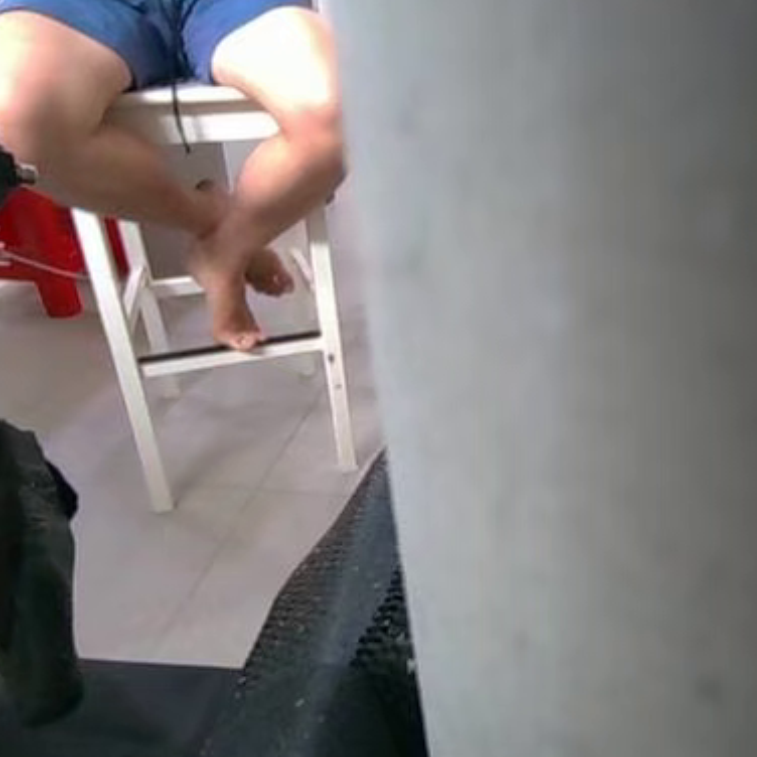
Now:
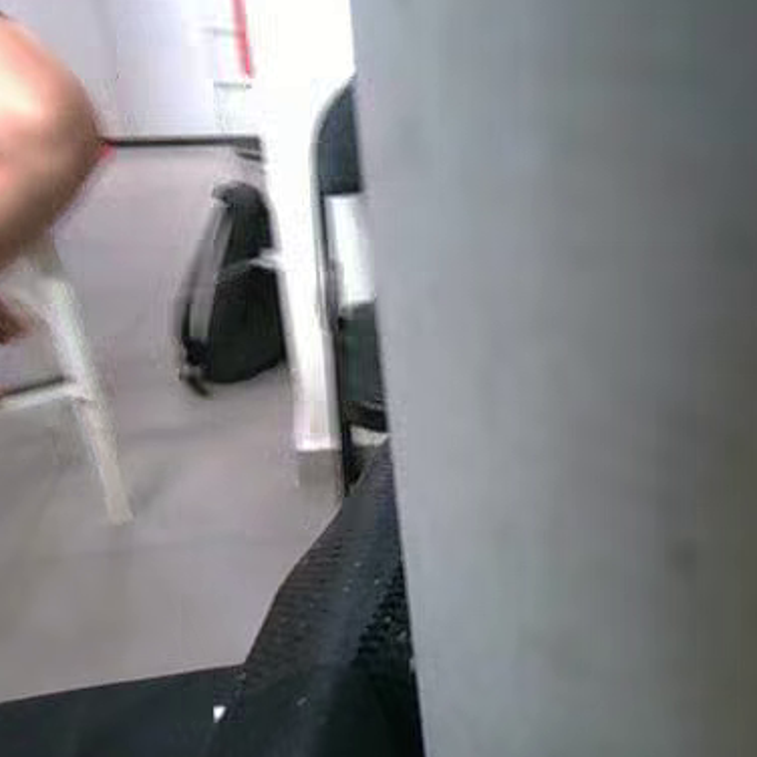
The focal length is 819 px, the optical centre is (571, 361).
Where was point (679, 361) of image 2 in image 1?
out of view
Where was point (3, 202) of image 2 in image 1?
[287, 174]
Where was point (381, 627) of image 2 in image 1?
on the gripper
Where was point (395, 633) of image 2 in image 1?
on the gripper
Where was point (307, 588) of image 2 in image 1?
on the gripper
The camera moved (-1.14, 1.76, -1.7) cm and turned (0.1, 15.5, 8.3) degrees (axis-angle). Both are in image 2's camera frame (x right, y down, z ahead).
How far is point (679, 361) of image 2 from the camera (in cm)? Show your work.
Match in image 1: out of view, so can't triangulate
Depth by eye ≈ 4.5 cm
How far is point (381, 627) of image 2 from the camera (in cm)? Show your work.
Match in image 1: it moves with the camera, so can't triangulate
Depth by eye ≈ 6.1 cm
